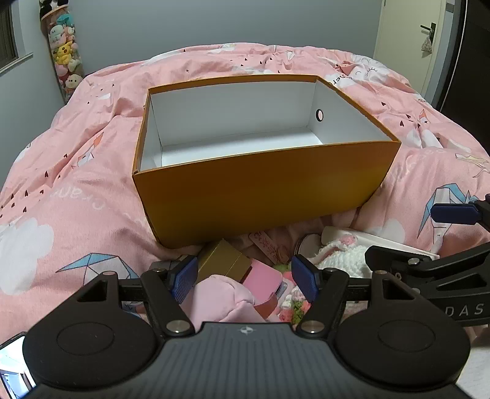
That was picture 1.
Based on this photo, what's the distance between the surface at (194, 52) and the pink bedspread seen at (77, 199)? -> 95.0 centimetres
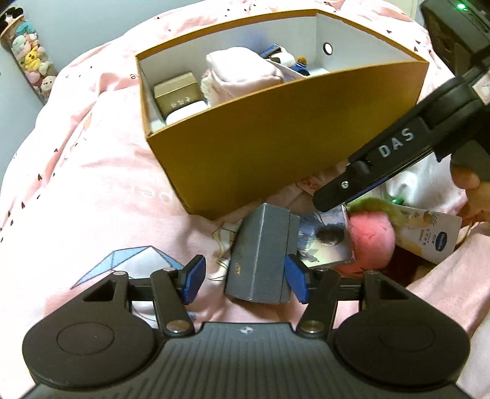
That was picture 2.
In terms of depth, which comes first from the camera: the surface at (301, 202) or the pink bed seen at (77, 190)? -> The pink bed seen at (77, 190)
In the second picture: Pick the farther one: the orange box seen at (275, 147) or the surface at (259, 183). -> The surface at (259, 183)
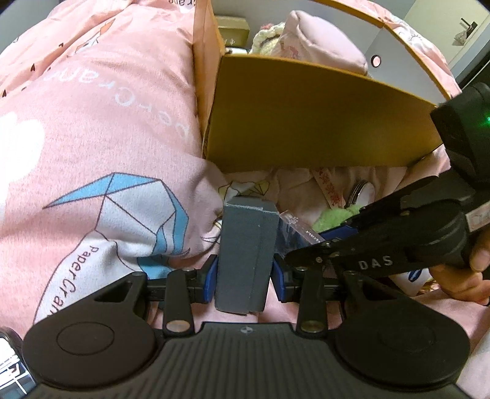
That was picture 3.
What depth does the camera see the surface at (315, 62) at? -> 11.2 centimetres
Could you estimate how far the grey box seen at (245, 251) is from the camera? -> 12.9 centimetres
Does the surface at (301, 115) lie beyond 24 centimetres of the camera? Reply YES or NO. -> NO
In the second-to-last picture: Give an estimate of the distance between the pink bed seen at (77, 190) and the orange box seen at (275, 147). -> 19.6 centimetres
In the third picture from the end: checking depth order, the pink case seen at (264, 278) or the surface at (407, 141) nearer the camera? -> The pink case seen at (264, 278)
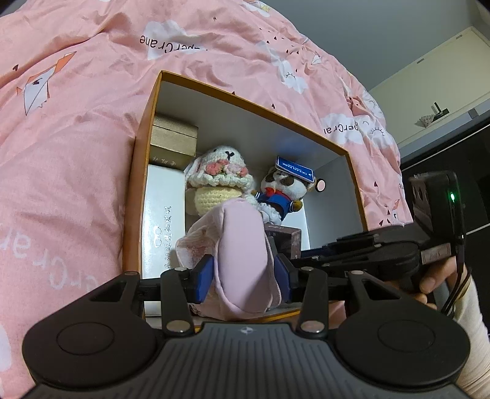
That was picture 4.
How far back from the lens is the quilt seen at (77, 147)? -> 16.2 centimetres
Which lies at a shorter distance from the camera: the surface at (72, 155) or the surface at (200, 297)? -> The surface at (200, 297)
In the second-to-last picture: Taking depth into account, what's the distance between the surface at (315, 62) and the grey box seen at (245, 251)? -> 12.1 centimetres
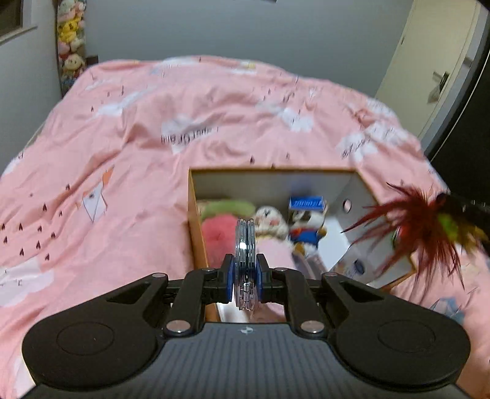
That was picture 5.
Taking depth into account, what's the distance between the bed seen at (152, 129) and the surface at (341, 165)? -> 51.6 centimetres
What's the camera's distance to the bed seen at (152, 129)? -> 47.9 centimetres
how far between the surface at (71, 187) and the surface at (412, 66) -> 275.7 centimetres
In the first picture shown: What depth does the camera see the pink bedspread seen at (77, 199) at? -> 20.6 centimetres
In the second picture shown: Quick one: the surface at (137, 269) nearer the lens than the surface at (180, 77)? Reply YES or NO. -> YES
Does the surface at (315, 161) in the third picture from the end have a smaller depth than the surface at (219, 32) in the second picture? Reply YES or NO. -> YES
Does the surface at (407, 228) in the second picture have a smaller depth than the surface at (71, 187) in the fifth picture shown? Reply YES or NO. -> YES
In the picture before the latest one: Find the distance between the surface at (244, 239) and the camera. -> 15.0 centimetres
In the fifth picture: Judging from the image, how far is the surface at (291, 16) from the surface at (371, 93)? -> 135.8 centimetres
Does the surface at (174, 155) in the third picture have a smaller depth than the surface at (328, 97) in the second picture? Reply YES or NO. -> YES
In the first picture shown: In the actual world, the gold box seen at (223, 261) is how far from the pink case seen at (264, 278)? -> 4.4 centimetres
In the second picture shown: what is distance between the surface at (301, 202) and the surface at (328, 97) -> 13.2 centimetres
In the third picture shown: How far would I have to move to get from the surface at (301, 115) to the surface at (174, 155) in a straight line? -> 8.5 centimetres
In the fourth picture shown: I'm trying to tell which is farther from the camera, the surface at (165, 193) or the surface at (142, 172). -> The surface at (165, 193)
